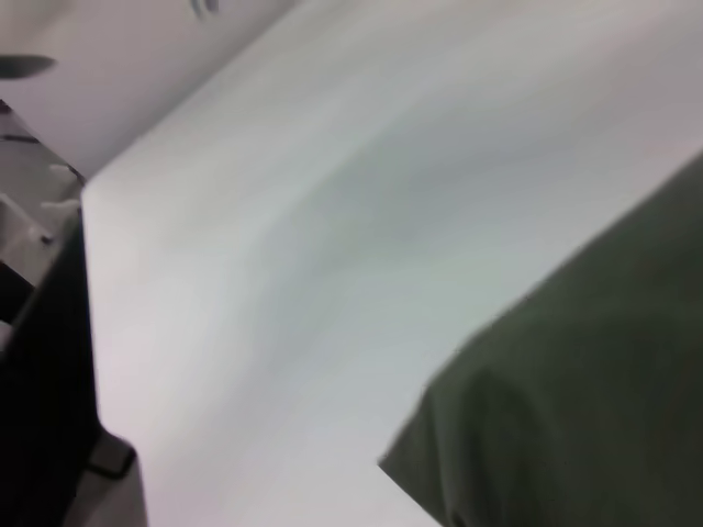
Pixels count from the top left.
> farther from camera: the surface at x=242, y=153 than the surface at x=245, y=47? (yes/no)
no
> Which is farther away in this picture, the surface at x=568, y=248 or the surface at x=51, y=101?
the surface at x=51, y=101
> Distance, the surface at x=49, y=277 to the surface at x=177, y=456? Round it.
about 41 cm
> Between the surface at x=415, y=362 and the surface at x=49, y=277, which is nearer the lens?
the surface at x=415, y=362
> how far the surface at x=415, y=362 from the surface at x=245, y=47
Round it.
about 54 cm
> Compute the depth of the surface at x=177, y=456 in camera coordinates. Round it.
about 34 cm
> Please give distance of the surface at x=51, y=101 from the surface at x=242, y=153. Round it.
about 30 cm
